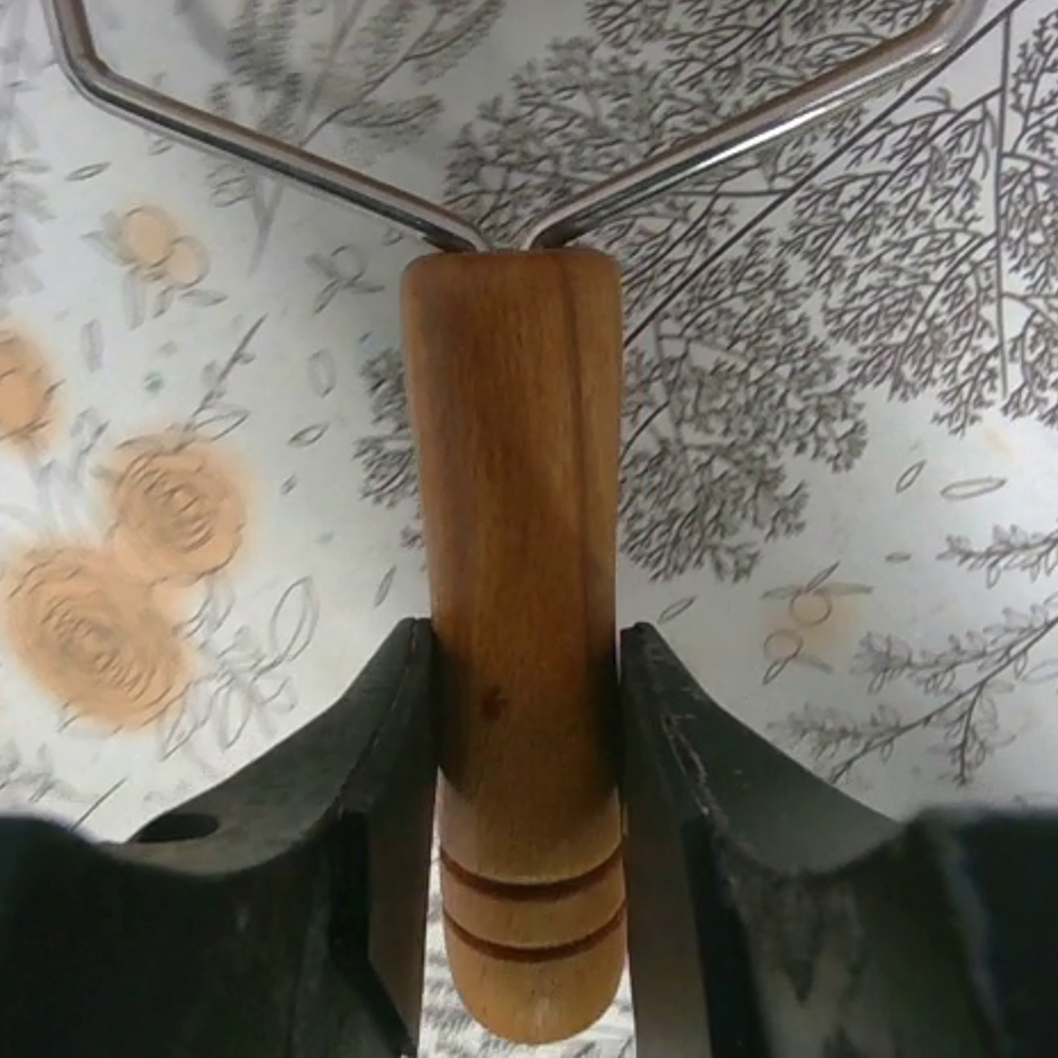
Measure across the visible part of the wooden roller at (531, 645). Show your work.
Physical size ≈ 2.3 cm
Edges: (443, 648), (614, 644)
Size in pixels = √((614 − 443)² + (648 − 644)²) = 171 px
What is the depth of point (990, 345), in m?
0.146
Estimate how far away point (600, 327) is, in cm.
12.1
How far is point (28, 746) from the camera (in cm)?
22.7
